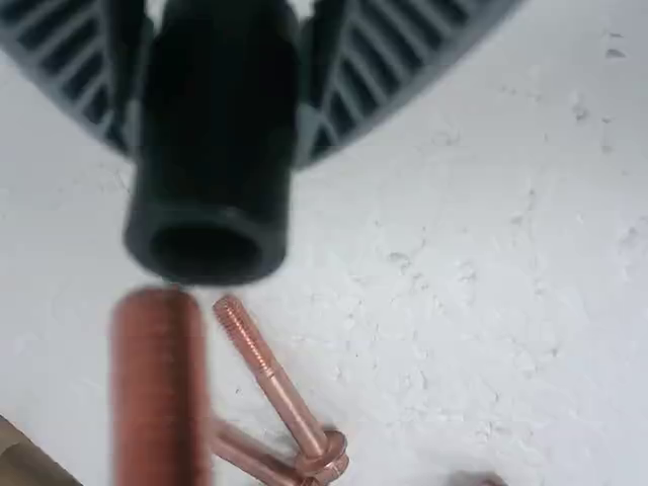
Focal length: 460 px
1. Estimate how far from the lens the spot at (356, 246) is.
I'd say 242 mm.
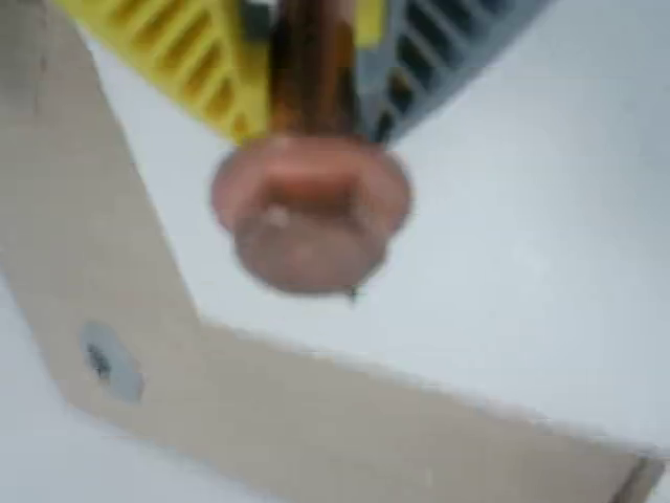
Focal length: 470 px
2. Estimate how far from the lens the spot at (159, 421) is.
I'd say 290 mm.
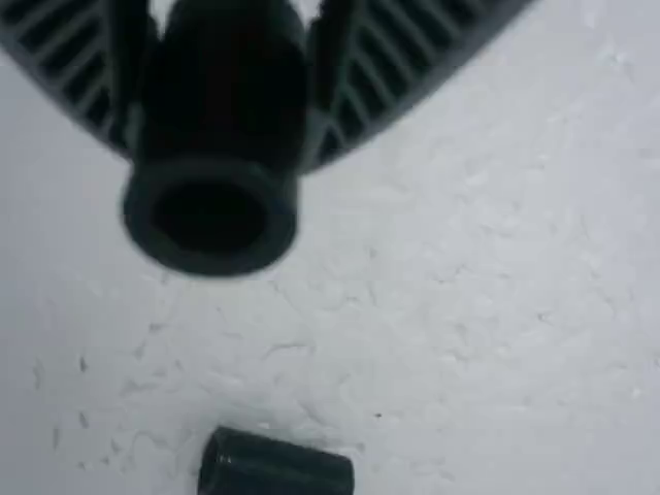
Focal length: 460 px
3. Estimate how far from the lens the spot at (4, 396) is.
I'd say 258 mm.
